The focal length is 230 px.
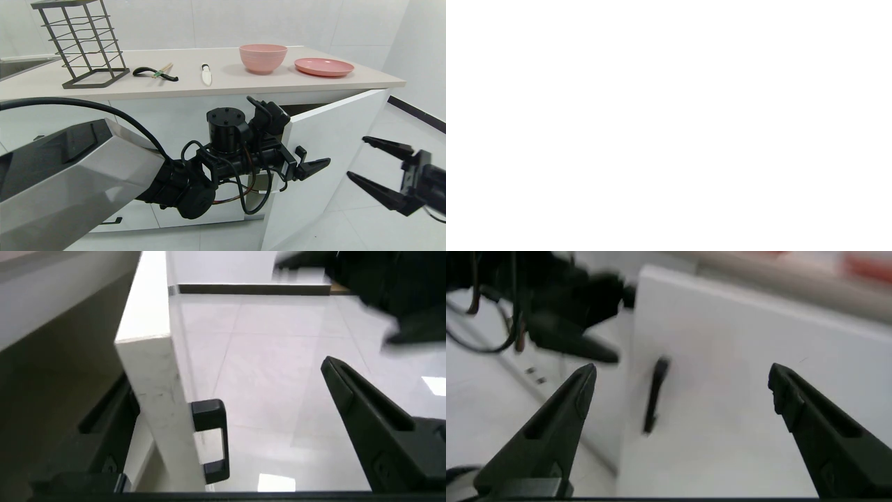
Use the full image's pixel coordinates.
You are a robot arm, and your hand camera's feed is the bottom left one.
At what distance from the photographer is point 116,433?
8.6cm

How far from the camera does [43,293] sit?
0.222 m

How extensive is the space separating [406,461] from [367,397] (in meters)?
0.032

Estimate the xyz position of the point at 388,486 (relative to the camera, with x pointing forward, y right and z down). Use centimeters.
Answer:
(7.7, 5.7, 3.7)

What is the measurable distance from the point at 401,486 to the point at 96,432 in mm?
102

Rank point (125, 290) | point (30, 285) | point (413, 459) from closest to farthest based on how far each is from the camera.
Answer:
1. point (413, 459)
2. point (30, 285)
3. point (125, 290)

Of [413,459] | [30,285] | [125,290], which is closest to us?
[413,459]

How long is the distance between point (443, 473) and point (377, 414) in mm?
25

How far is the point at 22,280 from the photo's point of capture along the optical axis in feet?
0.649

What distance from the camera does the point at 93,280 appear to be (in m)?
0.296

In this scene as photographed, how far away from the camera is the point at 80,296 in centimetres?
27.7

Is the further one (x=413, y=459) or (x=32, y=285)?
(x=32, y=285)

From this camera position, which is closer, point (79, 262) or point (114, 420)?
point (114, 420)

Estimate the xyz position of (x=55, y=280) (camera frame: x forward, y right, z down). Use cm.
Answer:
(23.5, -17.1, -10.2)

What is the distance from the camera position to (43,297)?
223 mm

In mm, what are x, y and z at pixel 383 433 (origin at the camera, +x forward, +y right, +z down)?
(79, 57, 19)

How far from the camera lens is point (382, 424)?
80mm

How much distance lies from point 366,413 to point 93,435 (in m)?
0.102

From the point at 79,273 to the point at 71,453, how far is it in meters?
0.271

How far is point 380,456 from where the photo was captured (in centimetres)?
8.0

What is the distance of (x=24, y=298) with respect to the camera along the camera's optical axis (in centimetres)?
20.4

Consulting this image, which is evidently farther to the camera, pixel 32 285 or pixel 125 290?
pixel 125 290

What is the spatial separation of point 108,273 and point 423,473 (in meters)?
0.386
